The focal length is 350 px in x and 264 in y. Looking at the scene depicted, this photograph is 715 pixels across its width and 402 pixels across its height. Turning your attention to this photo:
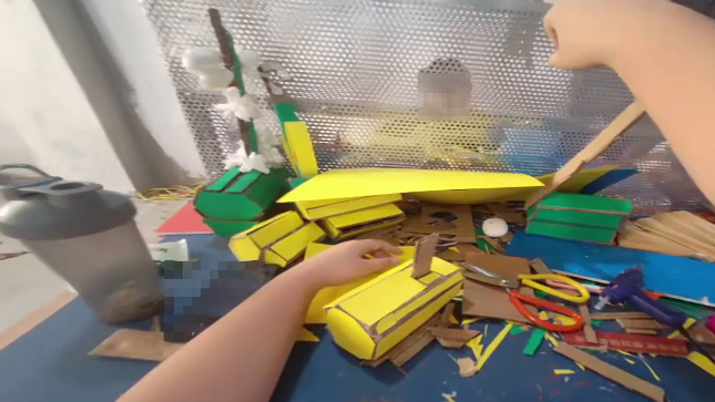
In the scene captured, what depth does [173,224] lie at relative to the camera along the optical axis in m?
0.72

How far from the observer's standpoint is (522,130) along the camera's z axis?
1.08 metres

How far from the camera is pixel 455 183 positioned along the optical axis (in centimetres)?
54.9

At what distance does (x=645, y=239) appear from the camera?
0.55m

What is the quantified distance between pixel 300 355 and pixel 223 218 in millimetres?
329

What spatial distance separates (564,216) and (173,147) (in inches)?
107.20

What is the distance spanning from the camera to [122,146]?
2.74 m

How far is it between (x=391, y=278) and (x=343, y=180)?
0.27 metres

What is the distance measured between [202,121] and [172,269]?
1.300 feet

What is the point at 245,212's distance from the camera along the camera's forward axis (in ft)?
2.04

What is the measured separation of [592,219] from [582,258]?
0.309 ft

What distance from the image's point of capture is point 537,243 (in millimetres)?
578

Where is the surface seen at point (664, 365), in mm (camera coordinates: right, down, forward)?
(354, 256, 307)

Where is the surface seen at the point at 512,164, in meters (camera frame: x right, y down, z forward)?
(0.509, -0.163, 1.076)

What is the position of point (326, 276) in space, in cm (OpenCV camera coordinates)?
(-3.2, 12.1, 43.4)

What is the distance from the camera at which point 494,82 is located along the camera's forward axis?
115.0 centimetres

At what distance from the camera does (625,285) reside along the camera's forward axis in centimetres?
41.5
